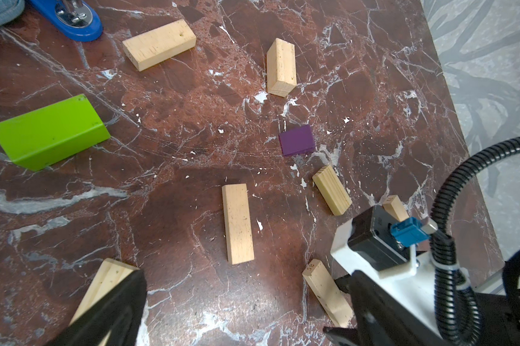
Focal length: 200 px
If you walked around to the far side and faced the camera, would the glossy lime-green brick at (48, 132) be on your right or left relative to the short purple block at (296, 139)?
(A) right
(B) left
A
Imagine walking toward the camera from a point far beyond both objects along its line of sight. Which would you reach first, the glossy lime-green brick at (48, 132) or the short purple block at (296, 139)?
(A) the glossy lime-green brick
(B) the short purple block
B
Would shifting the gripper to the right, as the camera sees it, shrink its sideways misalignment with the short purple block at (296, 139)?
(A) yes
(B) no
A
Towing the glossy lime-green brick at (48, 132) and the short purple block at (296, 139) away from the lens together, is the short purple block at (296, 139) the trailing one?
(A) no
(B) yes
A
